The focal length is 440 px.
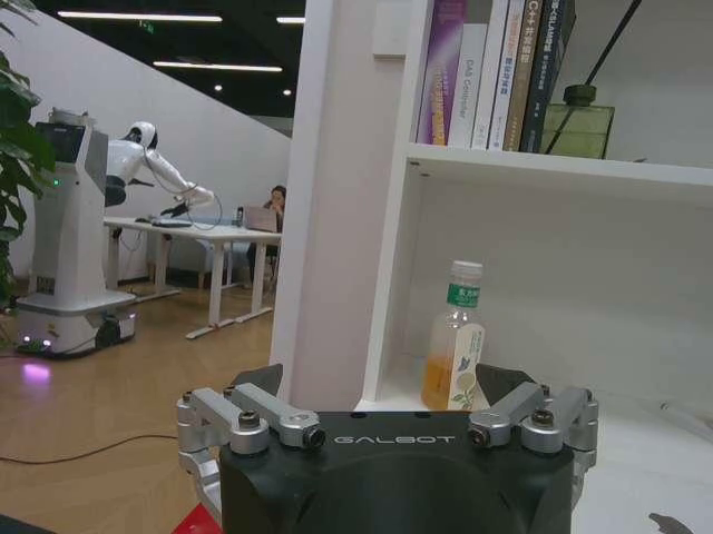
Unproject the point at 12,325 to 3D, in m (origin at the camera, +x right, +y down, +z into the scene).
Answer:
(-2.235, 0.340, 2.813)

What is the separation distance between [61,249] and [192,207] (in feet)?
2.959

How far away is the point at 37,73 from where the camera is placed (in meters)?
3.273

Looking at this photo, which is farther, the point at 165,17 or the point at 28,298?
the point at 165,17

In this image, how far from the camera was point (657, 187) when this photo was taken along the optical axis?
0.532 metres

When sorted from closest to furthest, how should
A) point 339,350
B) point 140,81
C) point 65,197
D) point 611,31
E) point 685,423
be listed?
point 685,423, point 611,31, point 339,350, point 65,197, point 140,81

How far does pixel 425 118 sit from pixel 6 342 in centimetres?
293.2

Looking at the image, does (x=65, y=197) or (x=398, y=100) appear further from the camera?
(x=65, y=197)

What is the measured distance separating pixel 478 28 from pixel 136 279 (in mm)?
4576

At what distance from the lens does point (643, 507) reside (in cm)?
40.4

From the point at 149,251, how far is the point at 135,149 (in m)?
2.018

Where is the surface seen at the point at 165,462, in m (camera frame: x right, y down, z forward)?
(-0.721, 0.710, 1.629)

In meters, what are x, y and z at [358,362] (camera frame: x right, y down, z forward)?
(0.000, 0.177, 0.866)

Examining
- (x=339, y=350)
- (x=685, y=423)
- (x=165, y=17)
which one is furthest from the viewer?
(x=165, y=17)

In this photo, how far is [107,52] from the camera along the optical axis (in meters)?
3.822

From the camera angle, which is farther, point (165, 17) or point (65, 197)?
point (165, 17)

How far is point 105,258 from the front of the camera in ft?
11.582

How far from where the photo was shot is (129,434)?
1.787m

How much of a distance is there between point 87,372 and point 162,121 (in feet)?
10.222

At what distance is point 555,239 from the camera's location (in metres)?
0.739

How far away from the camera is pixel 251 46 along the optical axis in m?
5.918

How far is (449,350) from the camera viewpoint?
567 millimetres

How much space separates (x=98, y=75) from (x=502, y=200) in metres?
4.241
